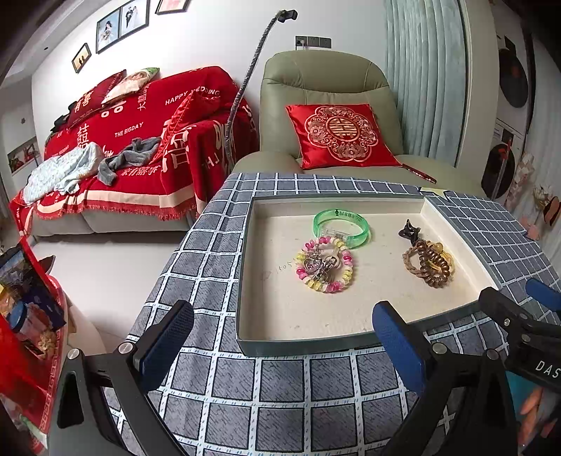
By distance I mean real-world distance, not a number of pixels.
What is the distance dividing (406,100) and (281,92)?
2.527ft

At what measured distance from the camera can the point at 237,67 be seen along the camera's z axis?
117.1 centimetres

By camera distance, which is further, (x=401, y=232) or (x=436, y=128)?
(x=436, y=128)

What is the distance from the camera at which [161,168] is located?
722 mm

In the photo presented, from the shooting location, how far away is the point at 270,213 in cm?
31.4

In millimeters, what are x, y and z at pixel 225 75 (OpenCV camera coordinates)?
(-389, -1112, 1117)

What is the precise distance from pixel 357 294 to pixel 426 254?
109mm

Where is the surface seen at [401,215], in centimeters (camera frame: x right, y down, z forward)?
(19.4, -4.0, 31.7)

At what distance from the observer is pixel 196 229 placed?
0.960 ft

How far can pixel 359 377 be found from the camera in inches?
5.54

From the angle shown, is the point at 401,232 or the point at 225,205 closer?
the point at 401,232

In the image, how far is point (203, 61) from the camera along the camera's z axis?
44.25 inches

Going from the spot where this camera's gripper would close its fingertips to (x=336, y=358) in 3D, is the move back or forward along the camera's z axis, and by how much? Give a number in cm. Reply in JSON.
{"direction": "forward", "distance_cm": 2.6}

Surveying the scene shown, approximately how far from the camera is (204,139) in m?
0.71

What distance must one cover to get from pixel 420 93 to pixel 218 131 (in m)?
1.08

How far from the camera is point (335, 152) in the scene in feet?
2.49

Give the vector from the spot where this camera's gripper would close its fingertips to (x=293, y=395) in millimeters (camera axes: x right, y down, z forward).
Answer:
(8, 84, 3)

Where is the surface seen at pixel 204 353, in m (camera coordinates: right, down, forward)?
(-0.069, 0.100, 0.163)

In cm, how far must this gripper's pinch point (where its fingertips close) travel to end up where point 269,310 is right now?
7.2

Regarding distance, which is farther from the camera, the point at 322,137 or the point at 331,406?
the point at 322,137

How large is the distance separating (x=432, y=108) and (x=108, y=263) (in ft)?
6.61

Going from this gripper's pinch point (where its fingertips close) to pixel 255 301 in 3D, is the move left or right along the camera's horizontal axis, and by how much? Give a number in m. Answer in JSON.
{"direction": "left", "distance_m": 0.026}

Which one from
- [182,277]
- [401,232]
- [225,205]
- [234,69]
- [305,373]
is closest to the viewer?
[305,373]

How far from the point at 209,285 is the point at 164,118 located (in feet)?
4.72

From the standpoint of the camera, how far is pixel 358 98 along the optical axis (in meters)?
0.90

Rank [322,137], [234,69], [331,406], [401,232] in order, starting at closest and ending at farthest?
1. [331,406]
2. [401,232]
3. [322,137]
4. [234,69]

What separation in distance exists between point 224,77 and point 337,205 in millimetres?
1388
